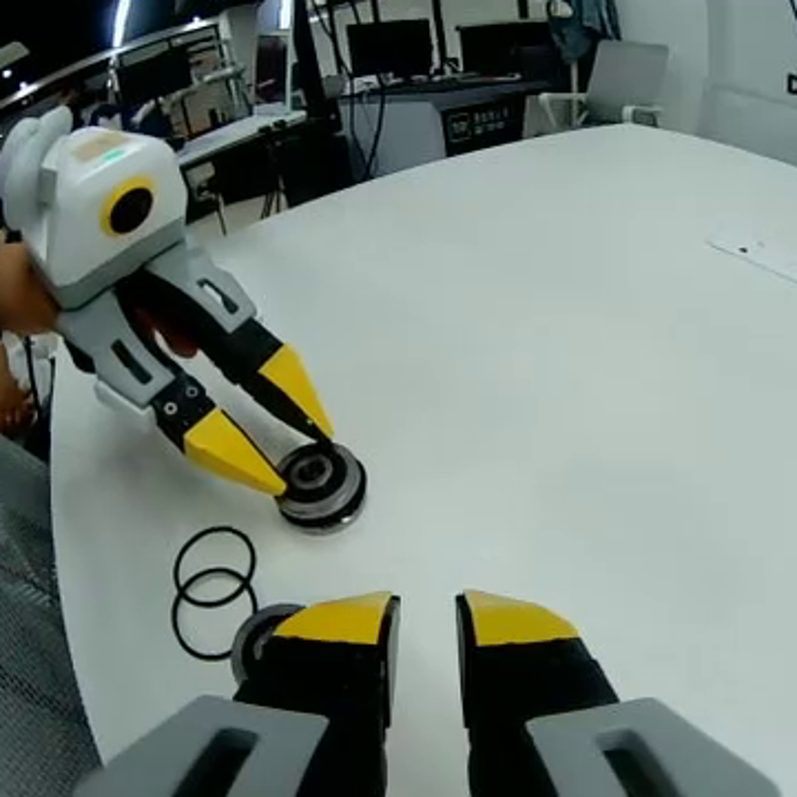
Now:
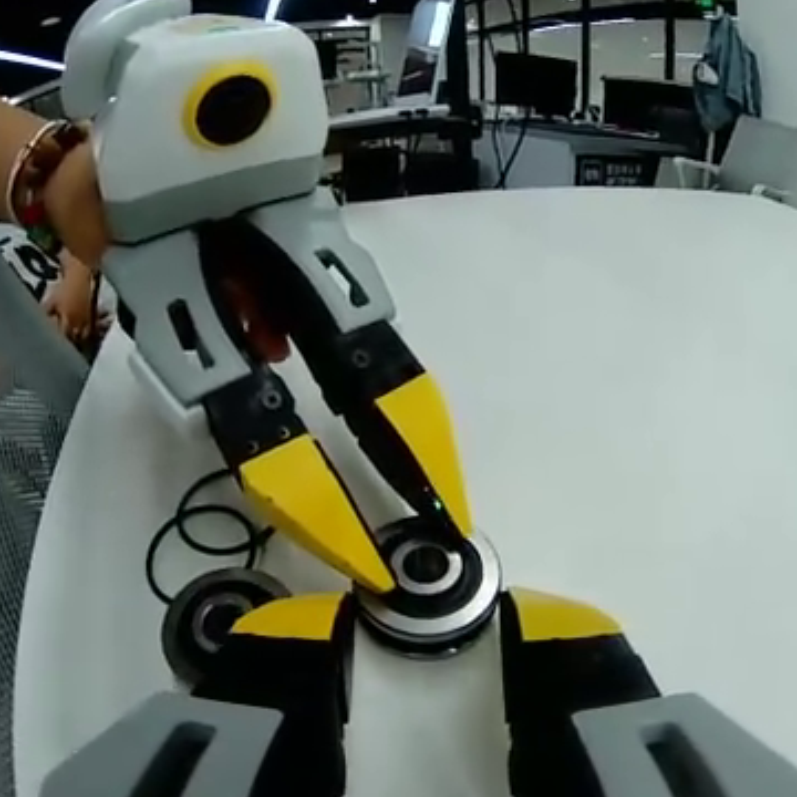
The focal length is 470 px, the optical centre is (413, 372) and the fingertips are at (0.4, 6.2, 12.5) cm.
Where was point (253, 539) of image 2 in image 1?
[244, 582]
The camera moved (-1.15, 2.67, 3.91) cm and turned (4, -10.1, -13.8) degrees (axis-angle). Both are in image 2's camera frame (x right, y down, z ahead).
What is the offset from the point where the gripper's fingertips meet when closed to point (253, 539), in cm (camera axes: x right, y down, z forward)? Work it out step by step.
In image 1: (244, 582)
Lens distortion: too large to triangulate
Depth by eye ≈ 15.0 cm
Right of the camera ≈ -5.6 cm
Down from the camera ≈ 5.8 cm
Offset = (right, down, depth) - fingertips = (-5.6, 5.8, 15.0) - (0.4, 6.2, 12.5) = (-6.0, -0.4, 2.5) cm
Between the fingers? no
